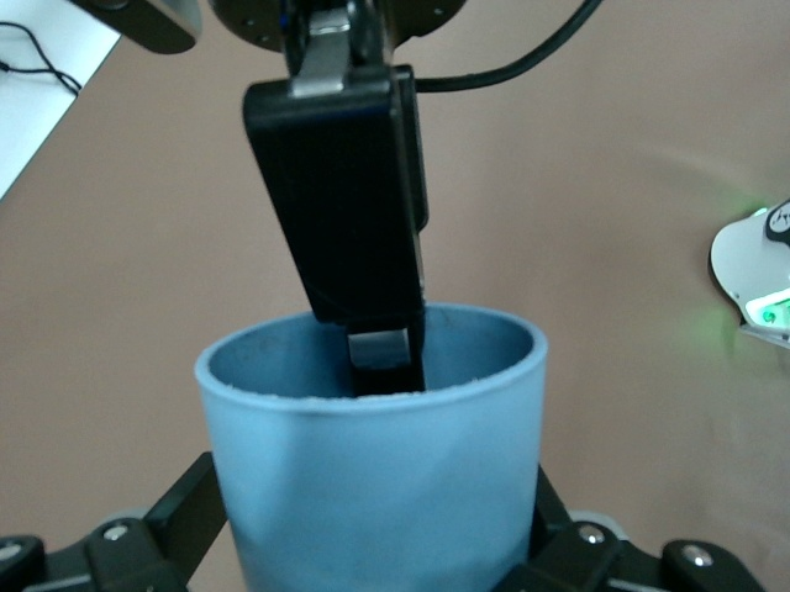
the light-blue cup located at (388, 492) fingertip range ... 8 cm
